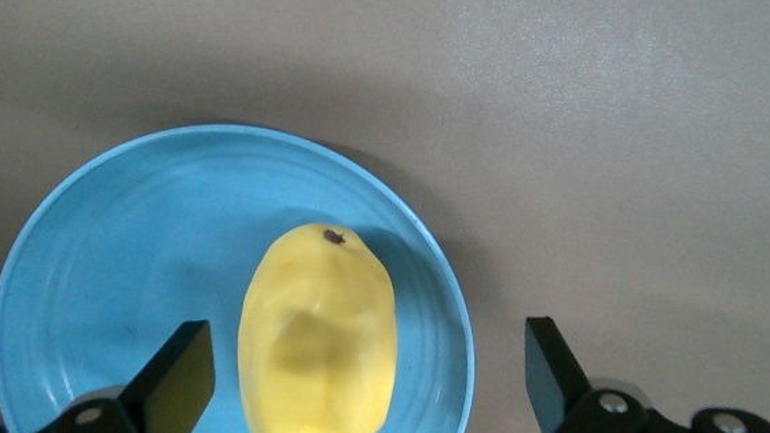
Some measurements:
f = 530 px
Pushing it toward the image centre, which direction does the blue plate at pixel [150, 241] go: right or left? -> right
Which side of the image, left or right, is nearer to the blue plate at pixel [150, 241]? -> left
